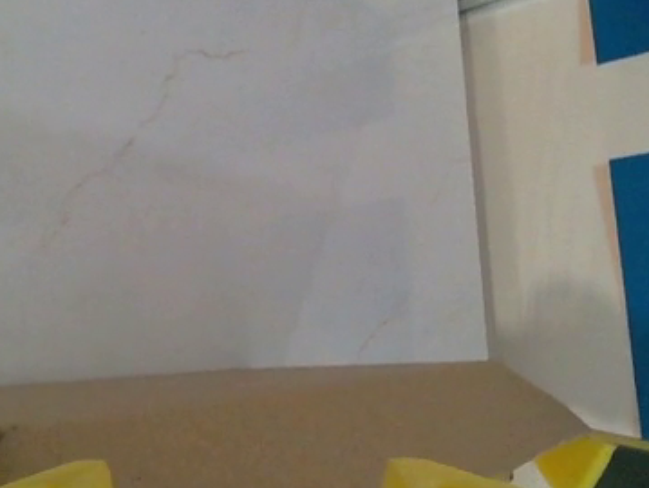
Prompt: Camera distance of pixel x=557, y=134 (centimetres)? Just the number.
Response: 84.9

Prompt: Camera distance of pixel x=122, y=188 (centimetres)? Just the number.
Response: 37.0

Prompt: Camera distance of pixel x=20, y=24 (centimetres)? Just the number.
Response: 32.6

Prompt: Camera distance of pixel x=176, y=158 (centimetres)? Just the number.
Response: 40.9

